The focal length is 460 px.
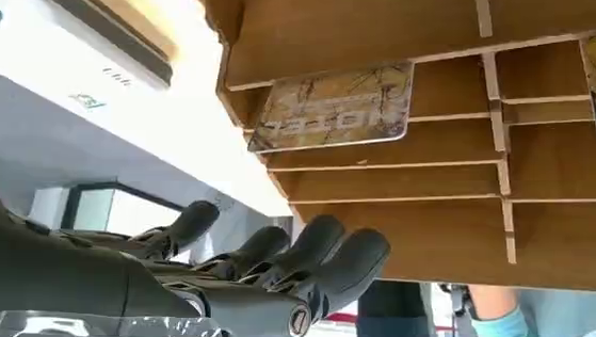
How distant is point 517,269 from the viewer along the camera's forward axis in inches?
9.27

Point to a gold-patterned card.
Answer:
(334, 108)

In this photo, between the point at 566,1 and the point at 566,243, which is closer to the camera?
the point at 566,1

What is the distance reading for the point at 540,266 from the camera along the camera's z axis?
23.2 cm

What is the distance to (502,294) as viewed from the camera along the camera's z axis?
788 millimetres

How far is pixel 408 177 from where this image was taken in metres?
0.221

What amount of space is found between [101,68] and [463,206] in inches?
9.15

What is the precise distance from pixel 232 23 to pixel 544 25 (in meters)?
0.124

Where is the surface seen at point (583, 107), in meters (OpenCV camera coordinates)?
(0.103, -0.022, 0.171)

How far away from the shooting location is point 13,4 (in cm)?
23.0

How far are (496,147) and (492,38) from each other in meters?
0.050

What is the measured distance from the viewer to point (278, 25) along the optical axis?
0.198 meters

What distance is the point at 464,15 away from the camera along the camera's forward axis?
16.0 centimetres

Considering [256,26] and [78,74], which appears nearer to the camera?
[256,26]

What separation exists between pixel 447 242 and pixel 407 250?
21mm

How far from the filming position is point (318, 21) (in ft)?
0.620

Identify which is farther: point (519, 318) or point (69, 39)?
point (519, 318)

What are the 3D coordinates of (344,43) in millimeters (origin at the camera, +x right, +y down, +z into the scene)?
(18, -48, 178)
